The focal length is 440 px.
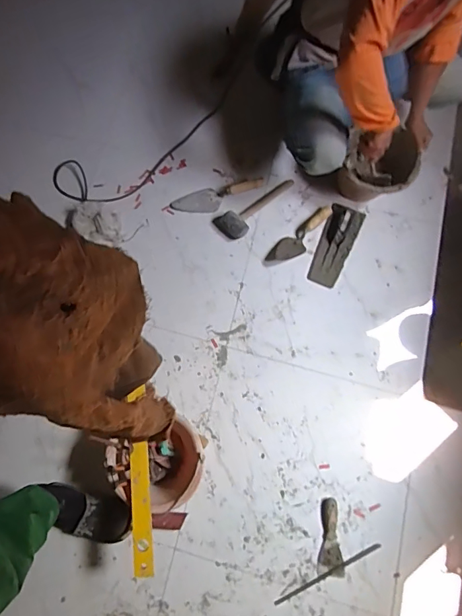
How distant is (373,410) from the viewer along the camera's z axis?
1439 mm

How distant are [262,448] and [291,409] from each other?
5.96 inches

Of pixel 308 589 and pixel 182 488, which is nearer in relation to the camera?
pixel 182 488

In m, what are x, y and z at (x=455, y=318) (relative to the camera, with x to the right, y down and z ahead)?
(1.024, 0.054, 2.280)

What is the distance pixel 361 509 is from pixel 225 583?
1.471ft

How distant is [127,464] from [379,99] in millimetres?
1167

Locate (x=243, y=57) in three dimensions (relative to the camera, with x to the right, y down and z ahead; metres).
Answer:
(0.034, -0.987, 1.769)

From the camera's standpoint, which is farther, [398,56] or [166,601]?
[398,56]

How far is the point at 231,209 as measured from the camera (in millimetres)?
1551

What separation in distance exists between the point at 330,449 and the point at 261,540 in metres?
0.335

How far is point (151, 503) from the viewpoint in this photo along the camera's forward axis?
3.692 feet

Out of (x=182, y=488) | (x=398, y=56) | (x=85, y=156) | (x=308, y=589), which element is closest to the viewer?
(x=182, y=488)

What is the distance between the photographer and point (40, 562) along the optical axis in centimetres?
119.1

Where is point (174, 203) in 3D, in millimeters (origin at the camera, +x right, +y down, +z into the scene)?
(-212, -369, 1545)

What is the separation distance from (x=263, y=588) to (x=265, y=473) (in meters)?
0.305

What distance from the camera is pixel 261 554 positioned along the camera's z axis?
1.288 metres

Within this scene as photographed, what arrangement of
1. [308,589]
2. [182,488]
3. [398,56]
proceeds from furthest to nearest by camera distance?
[398,56] > [308,589] > [182,488]

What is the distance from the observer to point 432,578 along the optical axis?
53.05 inches

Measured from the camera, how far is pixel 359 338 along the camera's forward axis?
1521mm

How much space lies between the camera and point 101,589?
1.192 meters

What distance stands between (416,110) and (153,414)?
56.16 inches

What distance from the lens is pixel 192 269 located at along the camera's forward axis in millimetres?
1475
